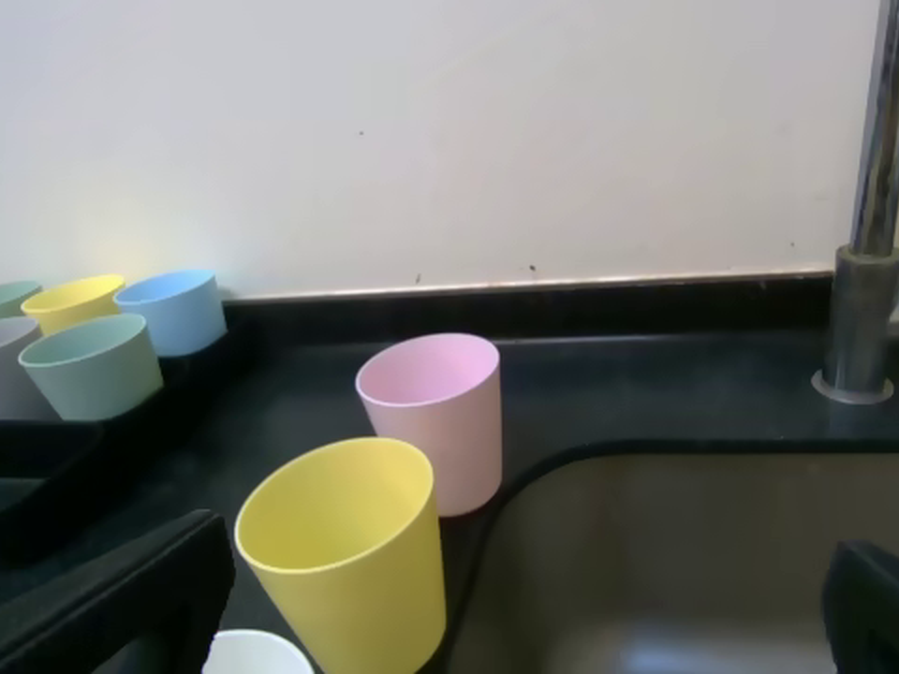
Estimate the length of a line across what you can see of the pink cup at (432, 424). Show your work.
True span: about 6.7 cm
Endpoints: (371, 424), (501, 424)
Apparent span = 501 - 371 = 130 px
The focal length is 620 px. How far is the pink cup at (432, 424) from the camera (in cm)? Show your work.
Depth = focal length * true span / apparent span = 620 * 6.7 / 130 = 32.0 cm
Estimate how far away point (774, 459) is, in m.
0.34
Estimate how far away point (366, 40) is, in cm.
45.6
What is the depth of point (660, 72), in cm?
43.9
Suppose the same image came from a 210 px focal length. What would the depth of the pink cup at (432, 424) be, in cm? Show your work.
Depth = focal length * true span / apparent span = 210 * 6.7 / 130 = 10.8 cm
